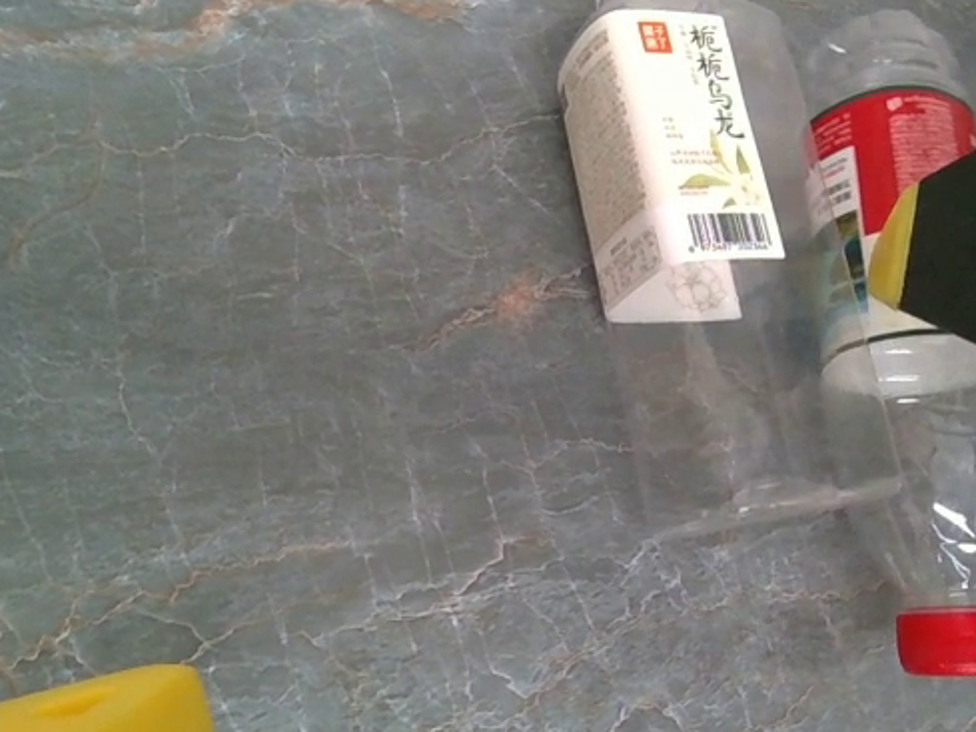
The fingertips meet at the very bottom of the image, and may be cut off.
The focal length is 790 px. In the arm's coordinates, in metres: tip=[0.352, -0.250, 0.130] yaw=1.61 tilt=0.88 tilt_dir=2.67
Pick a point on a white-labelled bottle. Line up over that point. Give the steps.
White-labelled bottle: pixel (677, 156)
Spot straight below the gripper: (360, 675)
Gap right in the picture: about 0.065 m
Gap up in the picture: about 0.137 m
Picture right, in the arm's axes = (cos(yaw), sin(yaw)) = (cos(1.61), sin(1.61)) = (-0.039, 0.999)
Picture up, in the arm's axes = (-sin(yaw), cos(yaw)) = (-0.999, -0.039)
Move = gap right * picture right + gap up * picture up = 0.065 * (-0.039, 0.999) + 0.137 * (-0.999, -0.039) = (-0.139, 0.060) m
Target = tip + move = (0.352, -0.250) + (-0.139, 0.060) = (0.213, -0.190) m
Distance to move = sqrt((-0.139)^2 + 0.060^2) = 0.151 m
Already lined up (within 0.02 m)? 0.151 >= 0.02, so no
